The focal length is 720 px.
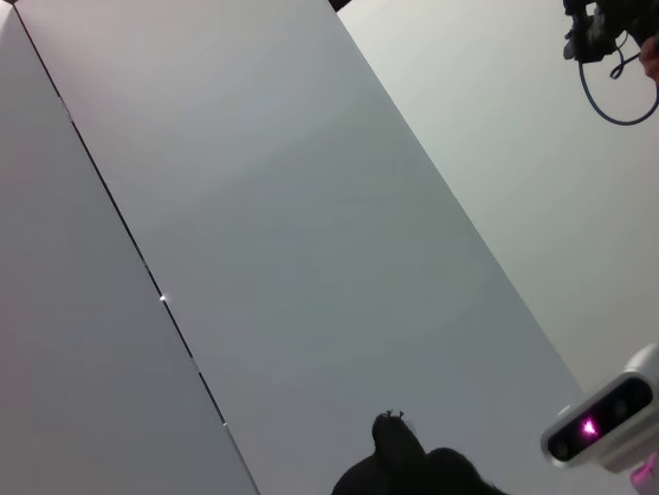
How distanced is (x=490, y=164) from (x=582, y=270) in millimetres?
453

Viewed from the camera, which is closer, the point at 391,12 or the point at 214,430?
the point at 214,430

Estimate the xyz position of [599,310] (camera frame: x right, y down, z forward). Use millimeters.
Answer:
(849, 200, 2292)

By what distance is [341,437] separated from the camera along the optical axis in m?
0.90

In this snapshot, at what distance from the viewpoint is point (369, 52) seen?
254.5cm

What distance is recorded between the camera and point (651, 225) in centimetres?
226.6

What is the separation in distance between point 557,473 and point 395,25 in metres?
1.99

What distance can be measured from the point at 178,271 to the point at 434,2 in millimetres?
1832

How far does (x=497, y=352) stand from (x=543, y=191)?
160.8 cm

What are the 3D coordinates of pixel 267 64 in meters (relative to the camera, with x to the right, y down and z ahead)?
(-0.085, -0.254, 1.001)

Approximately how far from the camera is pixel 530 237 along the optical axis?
236.3cm

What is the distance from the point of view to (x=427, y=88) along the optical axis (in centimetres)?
248.1

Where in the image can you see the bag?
[422, 492]

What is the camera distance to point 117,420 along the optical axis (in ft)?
2.54

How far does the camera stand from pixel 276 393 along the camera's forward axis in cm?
93.1

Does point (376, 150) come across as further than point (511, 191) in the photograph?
No

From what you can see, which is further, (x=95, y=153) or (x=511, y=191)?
(x=511, y=191)

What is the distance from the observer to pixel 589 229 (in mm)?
2314
